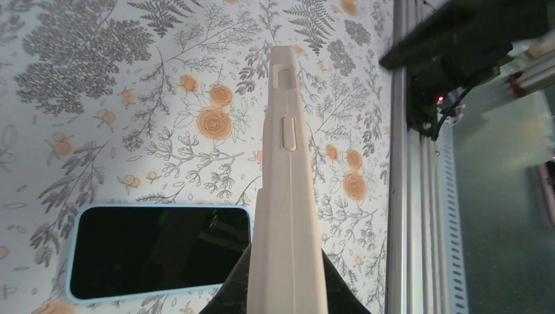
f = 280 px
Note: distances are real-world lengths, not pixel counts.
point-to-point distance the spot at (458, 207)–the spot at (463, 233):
44 millimetres
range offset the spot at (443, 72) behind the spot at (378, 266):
114 millimetres
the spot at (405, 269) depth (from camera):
374 millimetres
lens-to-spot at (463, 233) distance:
450 millimetres
